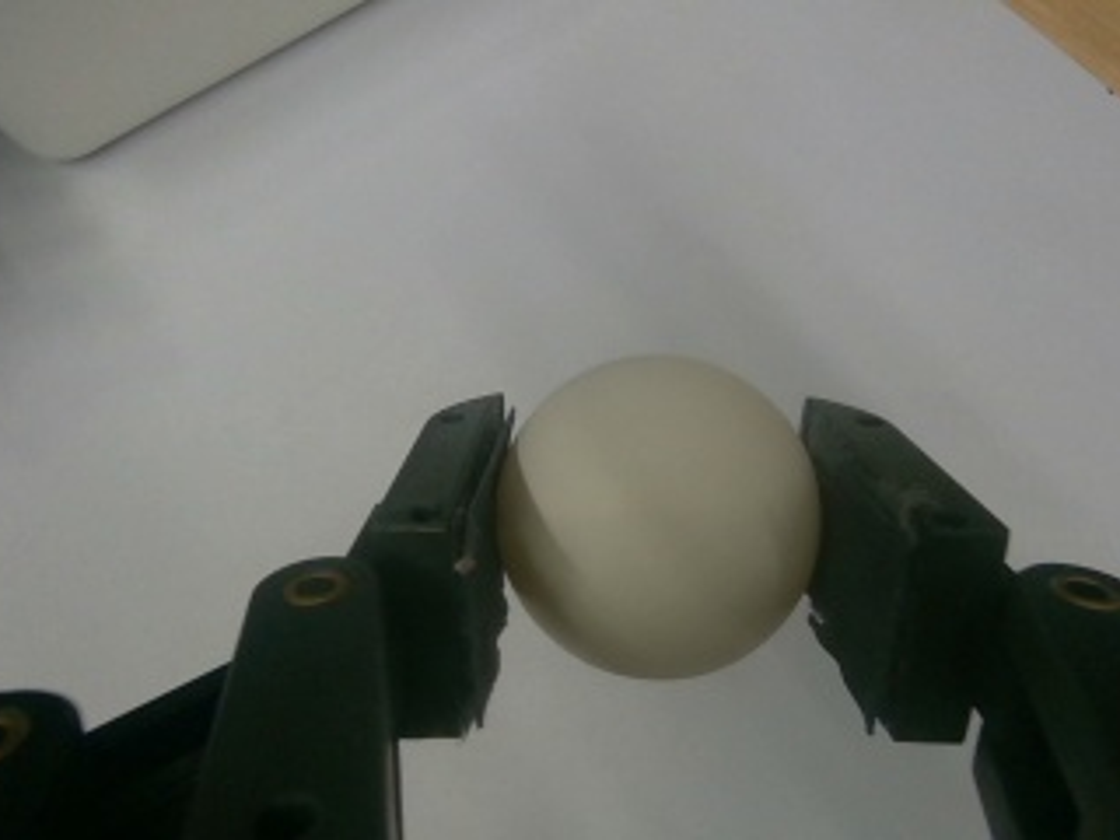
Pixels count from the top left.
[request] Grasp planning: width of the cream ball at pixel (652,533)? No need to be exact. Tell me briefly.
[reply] Maybe 4 centimeters.
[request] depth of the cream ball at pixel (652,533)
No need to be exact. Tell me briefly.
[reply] It's roughly 8 centimeters from the lens.
